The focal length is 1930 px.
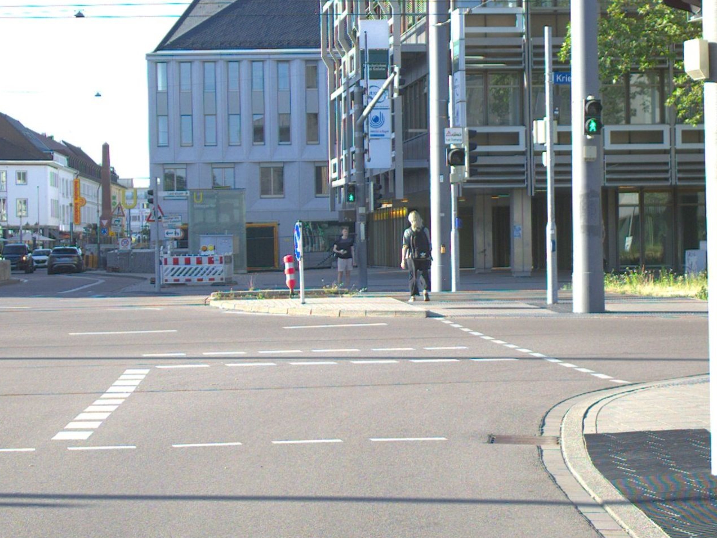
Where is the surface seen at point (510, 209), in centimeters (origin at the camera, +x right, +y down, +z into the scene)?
(589, -229, 7473)

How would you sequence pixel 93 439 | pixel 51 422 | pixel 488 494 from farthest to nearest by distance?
pixel 51 422 > pixel 93 439 > pixel 488 494

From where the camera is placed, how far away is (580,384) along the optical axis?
1828 cm

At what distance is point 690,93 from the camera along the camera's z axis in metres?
66.3

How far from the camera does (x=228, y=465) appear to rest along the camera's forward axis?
12.2 metres

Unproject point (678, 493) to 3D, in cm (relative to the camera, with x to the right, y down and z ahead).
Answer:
(182, 127, 1099)

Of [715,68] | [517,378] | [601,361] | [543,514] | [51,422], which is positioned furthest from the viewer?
[715,68]

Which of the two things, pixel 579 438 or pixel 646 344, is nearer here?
pixel 579 438

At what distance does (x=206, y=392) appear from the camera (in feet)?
58.4

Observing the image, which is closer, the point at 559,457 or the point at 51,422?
the point at 559,457

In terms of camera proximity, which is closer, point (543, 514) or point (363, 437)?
point (543, 514)

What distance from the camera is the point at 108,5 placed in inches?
1450

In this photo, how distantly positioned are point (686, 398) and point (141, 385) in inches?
205

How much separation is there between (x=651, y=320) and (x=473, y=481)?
16658mm

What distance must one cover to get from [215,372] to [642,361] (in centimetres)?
486

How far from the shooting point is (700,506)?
10542 mm

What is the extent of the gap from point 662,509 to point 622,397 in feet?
21.7

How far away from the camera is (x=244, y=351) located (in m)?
22.9

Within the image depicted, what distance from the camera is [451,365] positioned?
67.3 feet

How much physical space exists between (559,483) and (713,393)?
611 centimetres

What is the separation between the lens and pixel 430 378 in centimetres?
1906

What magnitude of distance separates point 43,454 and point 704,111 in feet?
170

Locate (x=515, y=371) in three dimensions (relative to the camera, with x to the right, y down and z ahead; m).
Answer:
(1.60, 1.04, 19.67)
